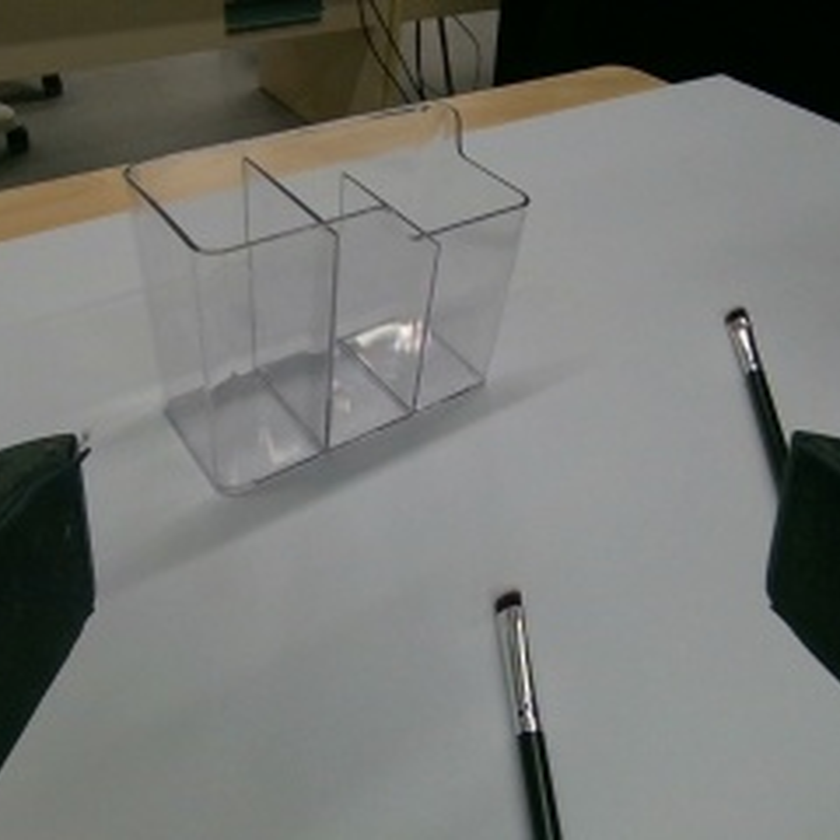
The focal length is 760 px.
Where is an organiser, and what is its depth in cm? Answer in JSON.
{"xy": [327, 236], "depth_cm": 22.3}
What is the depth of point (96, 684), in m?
0.221
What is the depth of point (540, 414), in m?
0.316
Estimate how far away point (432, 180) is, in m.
0.301
